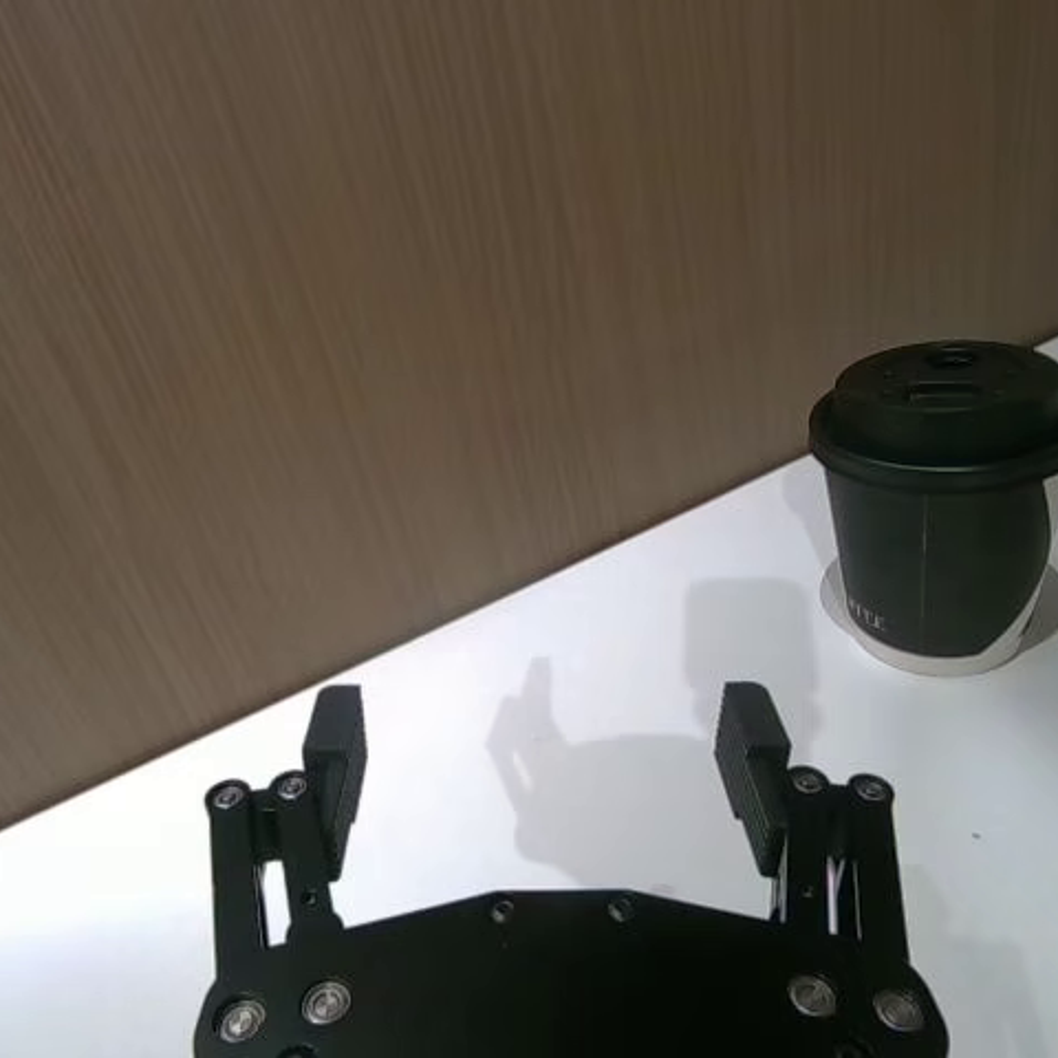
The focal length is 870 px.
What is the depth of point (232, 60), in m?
0.297
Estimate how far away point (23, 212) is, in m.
0.286
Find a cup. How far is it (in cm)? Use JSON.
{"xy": [946, 441], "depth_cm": 27.2}
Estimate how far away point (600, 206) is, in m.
0.381
